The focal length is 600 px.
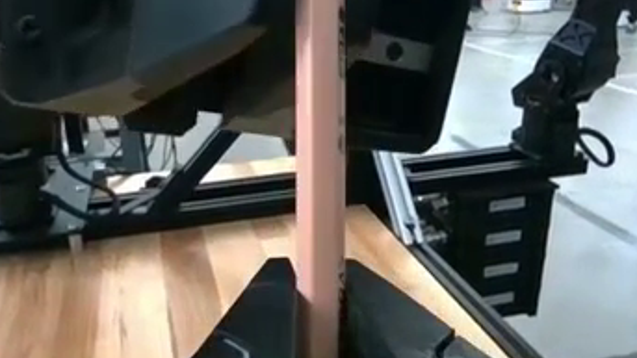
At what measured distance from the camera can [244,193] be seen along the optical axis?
673mm

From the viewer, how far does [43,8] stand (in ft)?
0.44

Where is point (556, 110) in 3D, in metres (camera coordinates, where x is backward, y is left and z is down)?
(-0.719, -0.275, -0.080)

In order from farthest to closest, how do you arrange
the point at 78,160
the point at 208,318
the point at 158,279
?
the point at 78,160 → the point at 158,279 → the point at 208,318

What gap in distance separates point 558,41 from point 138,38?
0.67m

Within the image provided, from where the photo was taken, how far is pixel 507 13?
5.17 metres

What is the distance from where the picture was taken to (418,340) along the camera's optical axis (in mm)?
74

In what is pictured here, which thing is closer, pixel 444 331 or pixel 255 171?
pixel 444 331

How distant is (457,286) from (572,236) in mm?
2096

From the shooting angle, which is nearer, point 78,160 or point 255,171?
point 78,160

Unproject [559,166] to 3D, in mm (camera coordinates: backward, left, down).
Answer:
(-741, -288, -15)

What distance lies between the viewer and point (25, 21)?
0.14 m

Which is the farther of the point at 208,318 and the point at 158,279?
the point at 158,279

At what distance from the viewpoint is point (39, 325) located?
1.539 ft

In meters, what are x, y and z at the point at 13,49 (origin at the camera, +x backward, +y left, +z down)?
(-0.136, 0.071, -0.031)

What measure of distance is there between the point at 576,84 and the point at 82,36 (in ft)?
2.19

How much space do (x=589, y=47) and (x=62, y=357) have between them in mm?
614

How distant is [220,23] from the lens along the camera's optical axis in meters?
0.11

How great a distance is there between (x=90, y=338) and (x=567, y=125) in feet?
1.89

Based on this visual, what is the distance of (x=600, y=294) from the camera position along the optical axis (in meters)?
2.03

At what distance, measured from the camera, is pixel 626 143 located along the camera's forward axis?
3.43 m

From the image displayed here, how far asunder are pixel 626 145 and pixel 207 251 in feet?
10.96

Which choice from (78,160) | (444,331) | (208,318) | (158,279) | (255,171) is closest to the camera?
(444,331)
